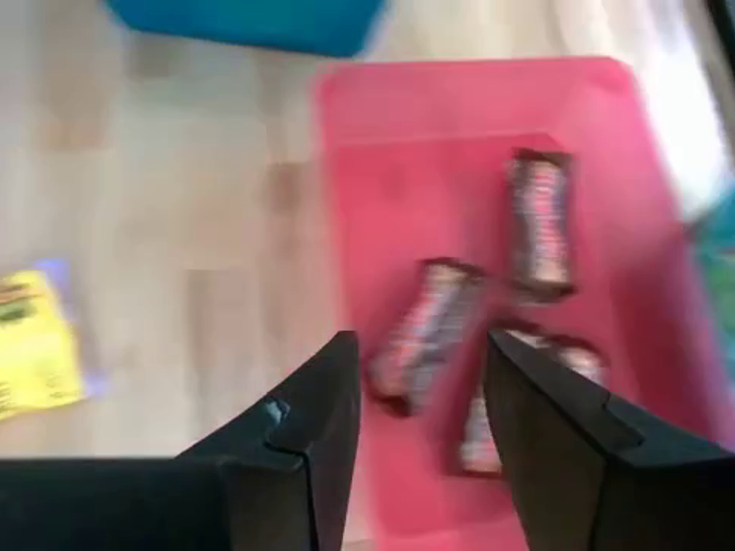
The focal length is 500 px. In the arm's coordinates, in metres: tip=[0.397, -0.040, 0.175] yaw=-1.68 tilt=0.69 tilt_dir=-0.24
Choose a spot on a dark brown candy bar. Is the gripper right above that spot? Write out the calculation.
Dark brown candy bar: at (411, 358)
Where the gripper would land: (371, 408)
Error right in the picture: about 0.018 m
Error up in the picture: about 0.024 m
Picture right, in the arm's axes = (cos(yaw), sin(yaw)) = (cos(-1.68), sin(-1.68)) = (-0.109, -0.994)
Picture up, in the arm's axes = (-sin(yaw), cos(yaw)) = (0.994, -0.109)
Move = error right * picture right + error up * picture up = 0.018 * (-0.109, -0.994) + 0.024 * (0.994, -0.109) = (0.022, -0.021) m
Target = tip + move = (0.397, -0.040) + (0.022, -0.021) = (0.419, -0.061) m
Distance to move = sqrt(0.022^2 + (-0.021)^2) = 0.030 m
Lined up (within 0.02 m)? 0.030 >= 0.02, so no
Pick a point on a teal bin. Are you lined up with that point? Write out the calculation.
Teal bin: at (322, 28)
Where the gripper would land: (371, 408)
Error right in the picture: about -0.036 m
Error up in the picture: about 0.223 m
Picture right, in the arm's axes = (cos(yaw), sin(yaw)) = (cos(-1.68), sin(-1.68)) = (-0.109, -0.994)
Picture up, in the arm's axes = (-sin(yaw), cos(yaw)) = (0.994, -0.109)
Move = error right * picture right + error up * picture up = -0.036 * (-0.109, -0.994) + 0.223 * (0.994, -0.109) = (0.226, 0.011) m
Target = tip + move = (0.397, -0.040) + (0.226, 0.011) = (0.623, -0.029) m
Distance to move = sqrt(0.226^2 + 0.011^2) = 0.226 m
Lined up (within 0.02 m)? 0.226 >= 0.02, so no
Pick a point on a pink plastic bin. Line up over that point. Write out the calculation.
Pink plastic bin: at (424, 121)
Where the gripper would land: (371, 408)
Error right in the picture: about 0.029 m
Error up in the picture: about 0.172 m
Picture right, in the arm's axes = (cos(yaw), sin(yaw)) = (cos(-1.68), sin(-1.68)) = (-0.109, -0.994)
Picture up, in the arm's axes = (-sin(yaw), cos(yaw)) = (0.994, -0.109)
Move = error right * picture right + error up * picture up = 0.029 * (-0.109, -0.994) + 0.172 * (0.994, -0.109) = (0.168, -0.048) m
Target = tip + move = (0.397, -0.040) + (0.168, -0.048) = (0.565, -0.088) m
Distance to move = sqrt(0.168^2 + (-0.048)^2) = 0.175 m
Lined up before moving (within 0.02 m)? 0.175 >= 0.02, so no
